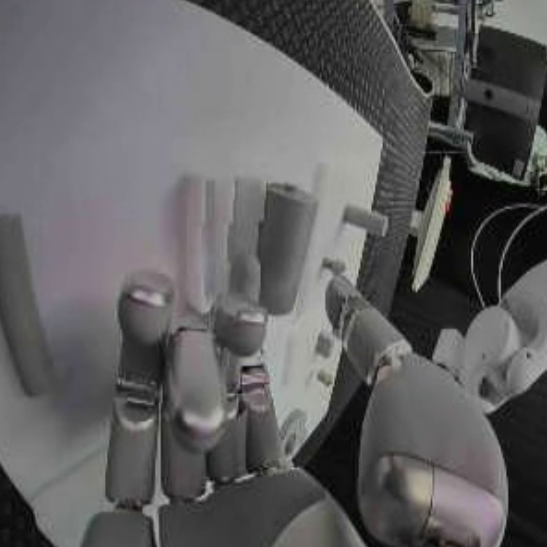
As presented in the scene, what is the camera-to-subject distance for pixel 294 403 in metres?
0.271

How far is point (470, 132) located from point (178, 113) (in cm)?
131.7

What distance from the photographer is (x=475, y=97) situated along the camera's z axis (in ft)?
2.500

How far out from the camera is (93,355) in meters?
0.092

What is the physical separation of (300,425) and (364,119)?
30.9 centimetres

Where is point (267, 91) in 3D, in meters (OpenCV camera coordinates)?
(-0.004, -0.084, 0.131)

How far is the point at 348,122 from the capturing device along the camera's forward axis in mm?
210

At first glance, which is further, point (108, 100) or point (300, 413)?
point (300, 413)

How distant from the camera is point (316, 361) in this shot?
0.288 m

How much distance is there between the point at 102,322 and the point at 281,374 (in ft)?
0.545

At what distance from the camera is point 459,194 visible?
6.006ft

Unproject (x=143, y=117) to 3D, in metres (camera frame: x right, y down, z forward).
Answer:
(-0.052, -0.052, 0.087)

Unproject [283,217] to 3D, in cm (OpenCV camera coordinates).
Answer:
(0.5, -2.4, 12.9)

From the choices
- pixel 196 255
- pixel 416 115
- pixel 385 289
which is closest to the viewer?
pixel 196 255

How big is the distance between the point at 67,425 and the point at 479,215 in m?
2.615

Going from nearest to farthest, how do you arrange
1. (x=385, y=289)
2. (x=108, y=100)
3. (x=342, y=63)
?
(x=108, y=100), (x=342, y=63), (x=385, y=289)

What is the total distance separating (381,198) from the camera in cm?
34.5

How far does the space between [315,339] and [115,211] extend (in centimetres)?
21.7

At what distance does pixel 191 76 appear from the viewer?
0.319 ft

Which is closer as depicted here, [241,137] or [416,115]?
[241,137]

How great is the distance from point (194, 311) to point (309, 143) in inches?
4.79

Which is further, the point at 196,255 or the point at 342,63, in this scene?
the point at 342,63

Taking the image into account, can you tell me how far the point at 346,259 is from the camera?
0.274m
